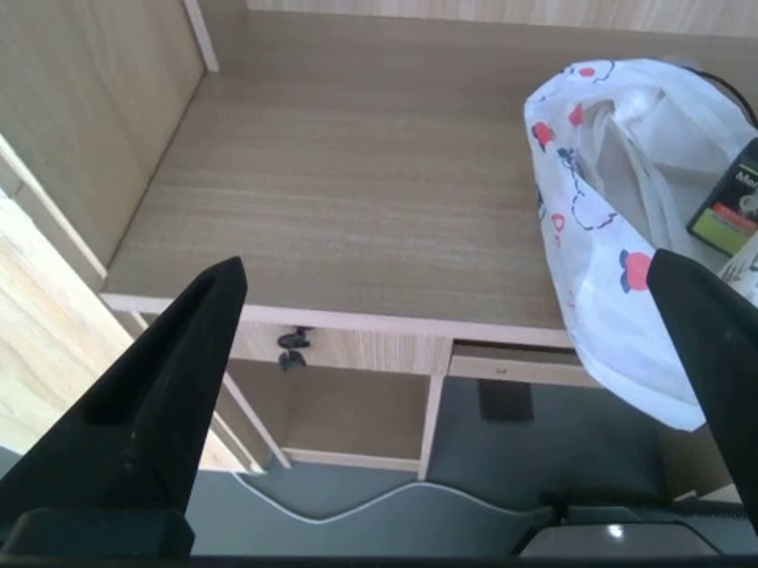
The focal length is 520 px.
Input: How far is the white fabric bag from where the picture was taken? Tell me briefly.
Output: Looks like 0.54 m.
